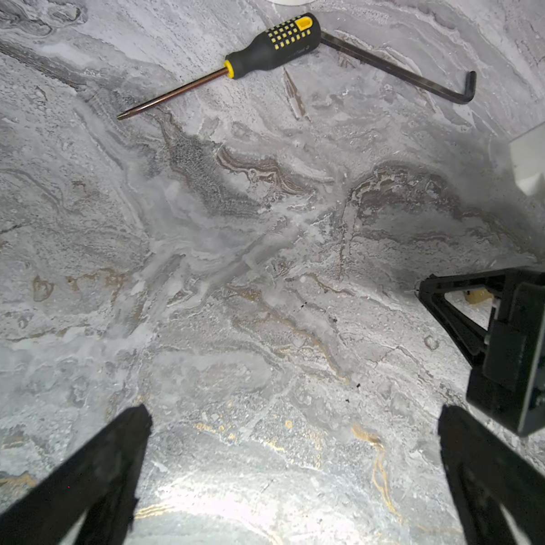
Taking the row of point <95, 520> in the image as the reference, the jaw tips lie above it.
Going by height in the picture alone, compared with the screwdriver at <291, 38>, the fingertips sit lower.
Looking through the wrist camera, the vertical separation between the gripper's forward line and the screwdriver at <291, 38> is 0.126 m up.
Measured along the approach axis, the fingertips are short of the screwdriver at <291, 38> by 0.255 m.
